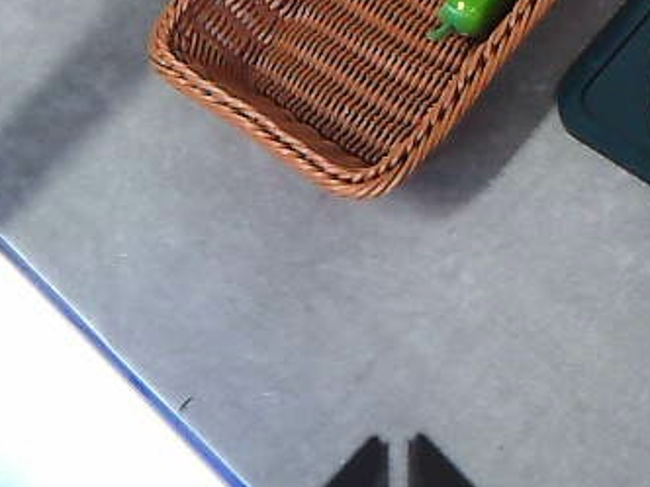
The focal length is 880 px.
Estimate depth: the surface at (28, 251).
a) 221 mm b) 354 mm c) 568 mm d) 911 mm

c)

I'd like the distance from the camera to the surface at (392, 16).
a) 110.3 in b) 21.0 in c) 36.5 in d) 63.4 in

b)

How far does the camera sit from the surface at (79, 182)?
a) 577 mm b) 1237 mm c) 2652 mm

a)

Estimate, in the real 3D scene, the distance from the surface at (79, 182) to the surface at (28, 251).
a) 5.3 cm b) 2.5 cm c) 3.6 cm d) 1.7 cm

a)

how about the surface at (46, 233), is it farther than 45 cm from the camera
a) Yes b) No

a)

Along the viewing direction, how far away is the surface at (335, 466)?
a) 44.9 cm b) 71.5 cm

a)

